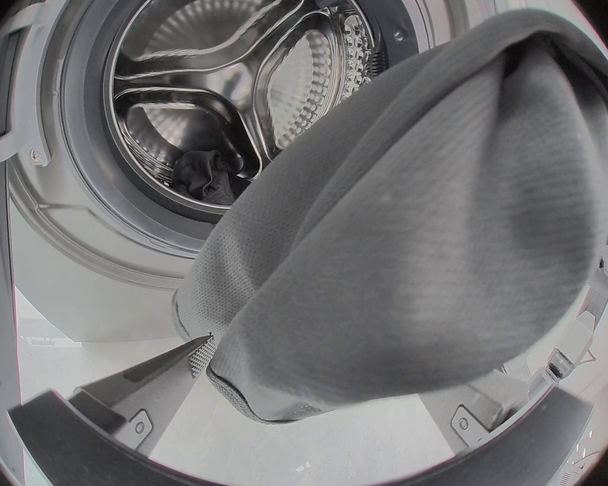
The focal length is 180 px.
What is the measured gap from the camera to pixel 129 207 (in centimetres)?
11.1

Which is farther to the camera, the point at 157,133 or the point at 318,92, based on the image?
the point at 318,92

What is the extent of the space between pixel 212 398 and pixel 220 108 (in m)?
0.60

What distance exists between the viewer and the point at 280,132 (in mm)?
407

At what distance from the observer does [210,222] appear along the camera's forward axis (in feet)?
0.72

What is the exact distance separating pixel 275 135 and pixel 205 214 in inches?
11.92

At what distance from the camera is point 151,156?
0.27 metres

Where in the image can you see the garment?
(418, 257)

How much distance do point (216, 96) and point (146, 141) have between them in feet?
0.54

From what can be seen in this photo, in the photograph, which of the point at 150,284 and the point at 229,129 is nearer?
the point at 150,284

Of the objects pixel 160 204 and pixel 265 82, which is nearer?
pixel 160 204

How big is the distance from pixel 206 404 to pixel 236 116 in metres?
0.61

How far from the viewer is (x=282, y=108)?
14.09 inches

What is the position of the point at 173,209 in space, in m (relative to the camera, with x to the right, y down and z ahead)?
(-0.150, -0.040, 0.180)

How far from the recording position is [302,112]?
0.39 meters

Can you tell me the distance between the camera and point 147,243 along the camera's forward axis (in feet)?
0.46

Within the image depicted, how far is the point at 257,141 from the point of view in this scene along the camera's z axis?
392 mm

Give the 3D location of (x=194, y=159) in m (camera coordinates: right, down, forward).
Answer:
(-0.194, -0.151, 0.278)
